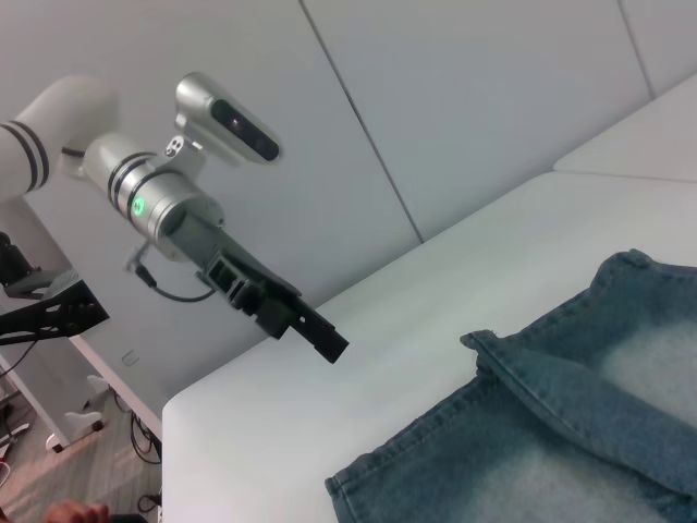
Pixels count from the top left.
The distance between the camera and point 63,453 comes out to 2.77 meters.
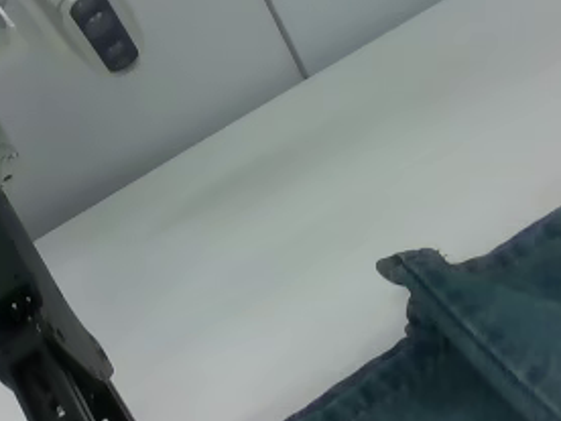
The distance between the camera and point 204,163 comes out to 0.82 meters.
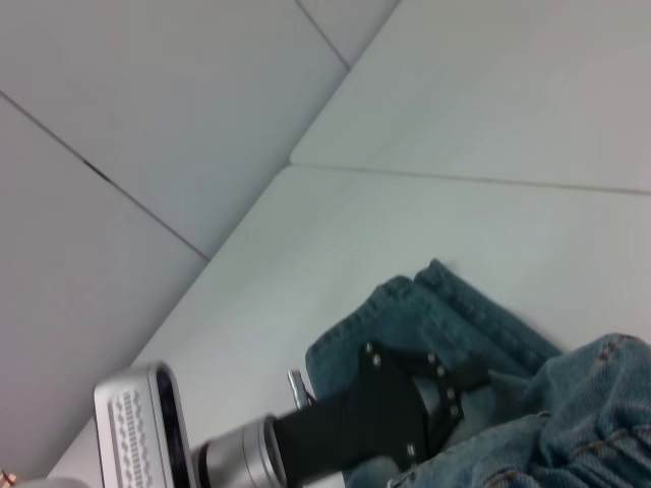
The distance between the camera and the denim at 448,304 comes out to 0.55 meters.
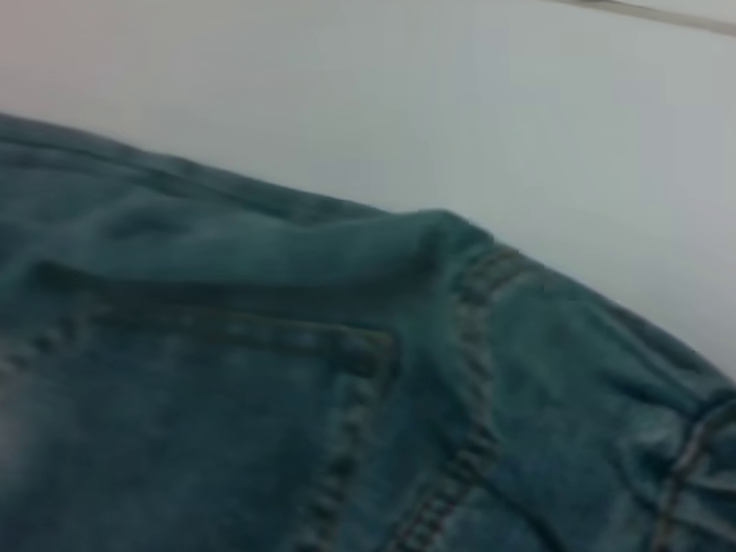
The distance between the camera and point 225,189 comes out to 0.32 meters.
